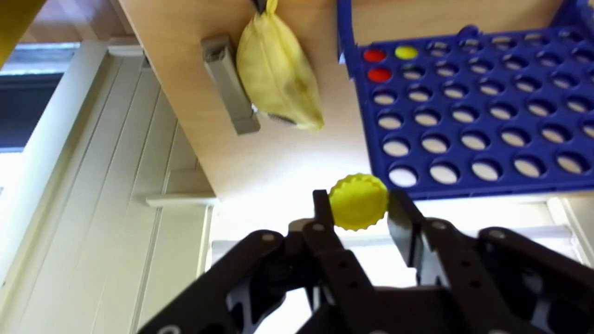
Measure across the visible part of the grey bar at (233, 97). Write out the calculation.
True size ≈ 13.3 cm
Edge pixels: (211, 37), (247, 133)
Size in the image = √((247 - 211)² + (133 - 37)²) = 103 px
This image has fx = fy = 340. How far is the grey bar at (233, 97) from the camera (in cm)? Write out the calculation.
Distance from the camera = focal length · true size / size in the image = 340 · 13.3 / 103 = 43.9 cm
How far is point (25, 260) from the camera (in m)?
0.829
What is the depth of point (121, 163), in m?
0.991
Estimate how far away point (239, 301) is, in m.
0.096
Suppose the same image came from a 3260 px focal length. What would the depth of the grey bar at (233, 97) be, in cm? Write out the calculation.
Distance from the camera = focal length · true size / size in the image = 3260 · 13.3 / 103 = 421.0 cm
